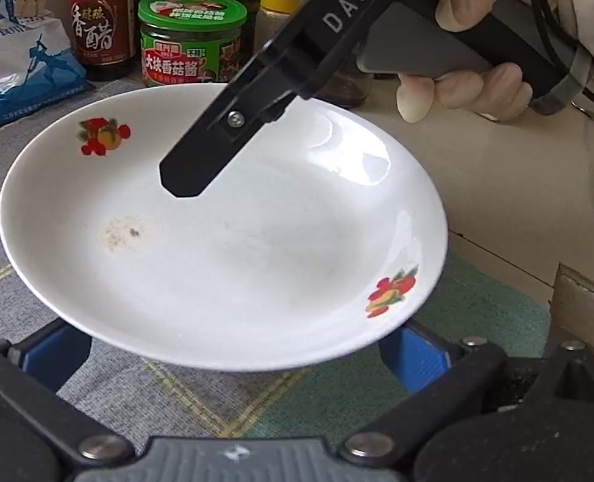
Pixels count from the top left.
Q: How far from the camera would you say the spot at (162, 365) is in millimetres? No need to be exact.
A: 202
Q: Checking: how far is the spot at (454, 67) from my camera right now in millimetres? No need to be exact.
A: 191
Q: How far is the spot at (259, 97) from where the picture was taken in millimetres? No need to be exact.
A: 133
